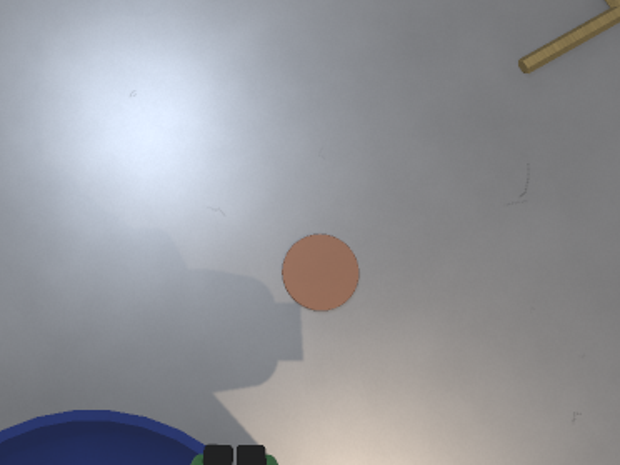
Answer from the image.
What's the distance from my viewpoint to the hex key located at (584, 30)?
=> 27.0 cm.
Find the distance between the spot at (90, 292) and the camera.
=> 24.8 cm.
What's the camera depth reading for the coin located at (320, 272)?
=> 25.4 cm.
Depth estimate for the spot at (545, 94), please.
=> 27.2 cm.
Between the coin located at (320, 272) and the spot at (117, 272), what's the distance?
=> 6.9 cm.
What's the 3D distance the hex key located at (584, 30) to the spot at (545, 94)?
=> 2.6 cm.
I need to know: is the spot at (555, 367) over 50 cm from the camera?
=> No.
